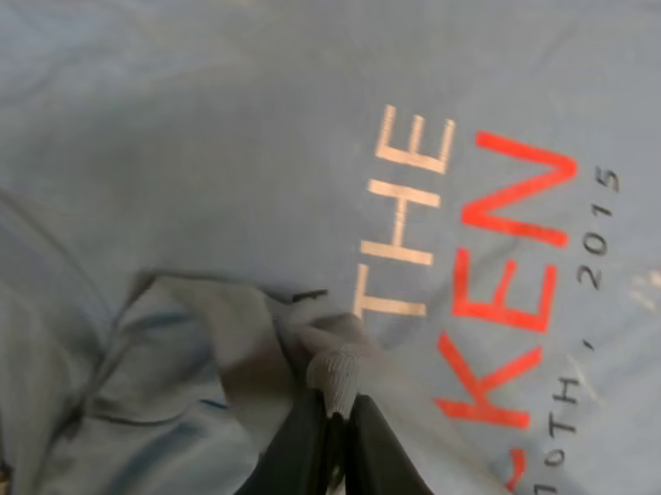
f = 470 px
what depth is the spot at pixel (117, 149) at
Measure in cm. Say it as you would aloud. seventeen centimetres
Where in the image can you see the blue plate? no blue plate in view
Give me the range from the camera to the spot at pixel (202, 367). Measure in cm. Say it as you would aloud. seventeen centimetres
